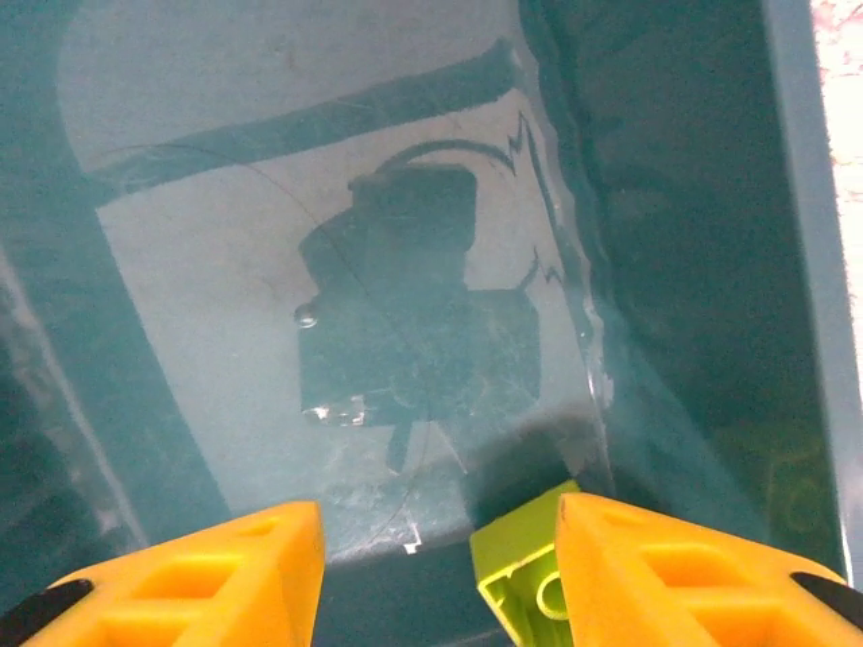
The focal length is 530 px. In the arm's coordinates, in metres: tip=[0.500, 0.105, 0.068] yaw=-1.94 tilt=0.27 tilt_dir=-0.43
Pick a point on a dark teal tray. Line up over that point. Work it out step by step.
Dark teal tray: pixel (674, 202)
Going straight down, the gripper lands at: (434, 433)
Error right in the image ≈ 0.043 m
Error up in the image ≈ 0.055 m
Image right, in the arm's axes = (cos(yaw), sin(yaw)) = (cos(-1.94), sin(-1.94)) = (-0.361, -0.933)
Image up, in the arm's axes = (-sin(yaw), cos(yaw)) = (0.933, -0.361)
Move = error right · image right + error up · image up = 0.043 · (-0.361, -0.933) + 0.055 · (0.933, -0.361) = (0.036, -0.060) m
New position = tip + move = (0.500, 0.105) + (0.036, -0.060) = (0.536, 0.045) m
Distance to move = √(0.036² + (-0.060)²) = 0.070 m
Lined up already (within 0.02 m)? 0.070 ≥ 0.02, so no
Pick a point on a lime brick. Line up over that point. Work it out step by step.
Lime brick: pixel (519, 573)
Going straight down, the gripper lands at: (434, 433)
Error right in the image ≈ 0.020 m
Error up in the image ≈ -0.029 m
Image right, in the arm's axes = (cos(yaw), sin(yaw)) = (cos(-1.94), sin(-1.94)) = (-0.361, -0.933)
Image up, in the arm's axes = (-sin(yaw), cos(yaw)) = (0.933, -0.361)
Move = error right · image right + error up · image up = 0.020 · (-0.361, -0.933) + (-0.029) · (0.933, -0.361) = (-0.034, -0.008) m
New position = tip + move = (0.500, 0.105) + (-0.034, -0.008) = (0.466, 0.097) m
Distance to move = √((-0.034)² + (-0.008)²) = 0.035 m
Lined up already (within 0.02 m)? 0.035 ≥ 0.02, so no
